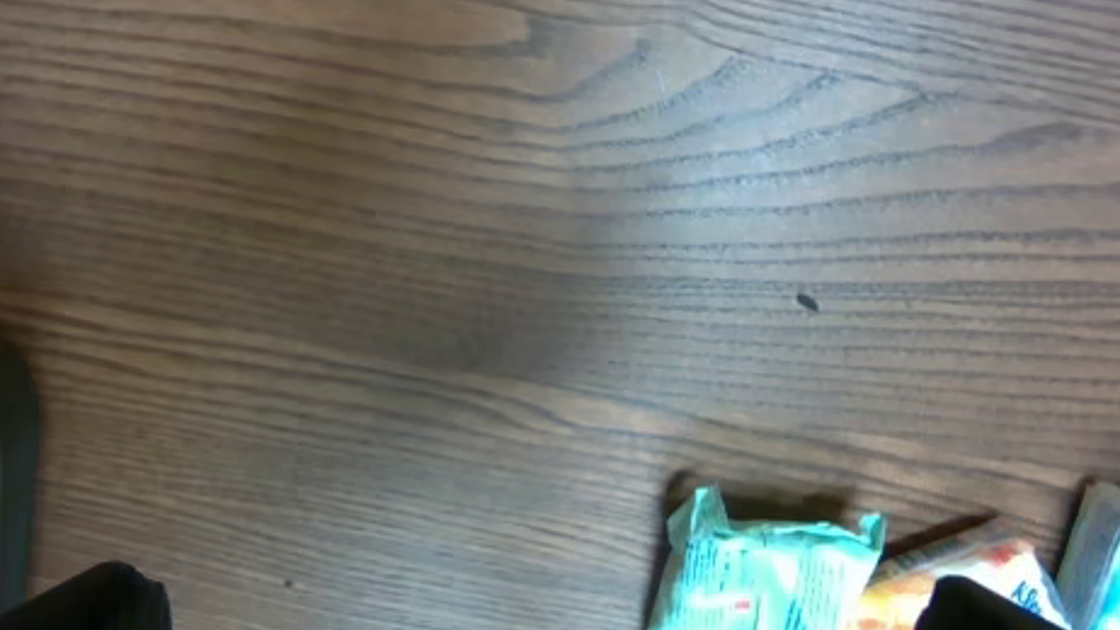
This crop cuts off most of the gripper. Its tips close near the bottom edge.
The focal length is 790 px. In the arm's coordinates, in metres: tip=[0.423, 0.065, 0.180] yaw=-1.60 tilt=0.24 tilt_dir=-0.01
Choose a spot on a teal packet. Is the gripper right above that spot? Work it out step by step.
Teal packet: pixel (764, 577)
Spot straight below the gripper: (534, 320)
Gap right in the picture: about 0.079 m
Gap up in the picture: about -0.084 m
Picture right, in the arm's axes = (cos(yaw), sin(yaw)) = (cos(-1.60), sin(-1.60)) = (-0.029, -1.000)
Picture up, in the arm's axes = (-sin(yaw), cos(yaw)) = (1.000, -0.029)
Move = gap right * picture right + gap up * picture up = 0.079 * (-0.029, -1.000) + (-0.084) * (1.000, -0.029) = (-0.086, -0.077) m
Goal = tip + move = (0.423, 0.065) + (-0.086, -0.077) = (0.337, -0.012) m
Distance to move = sqrt((-0.086)^2 + (-0.077)^2) = 0.115 m
Lined up (within 0.02 m)? 0.115 >= 0.02, so no
